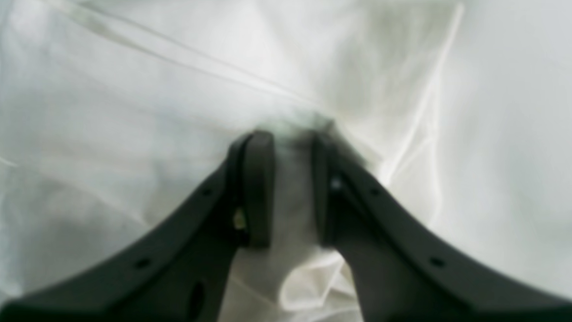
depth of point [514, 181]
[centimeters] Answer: 10.1 cm
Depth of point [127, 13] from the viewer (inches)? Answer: 5.0 in
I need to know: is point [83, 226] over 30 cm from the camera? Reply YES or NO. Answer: NO
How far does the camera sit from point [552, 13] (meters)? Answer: 0.096 m
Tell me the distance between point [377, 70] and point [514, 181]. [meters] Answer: 0.069 m
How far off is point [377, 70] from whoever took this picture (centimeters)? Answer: 10.5 cm
